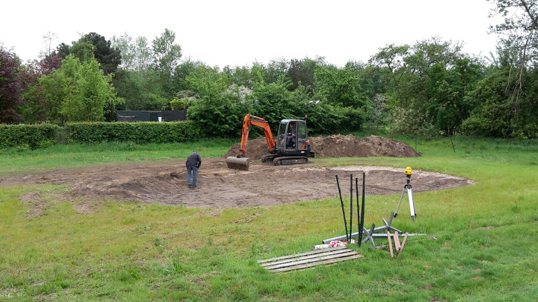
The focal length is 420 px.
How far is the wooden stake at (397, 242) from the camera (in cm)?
754.3
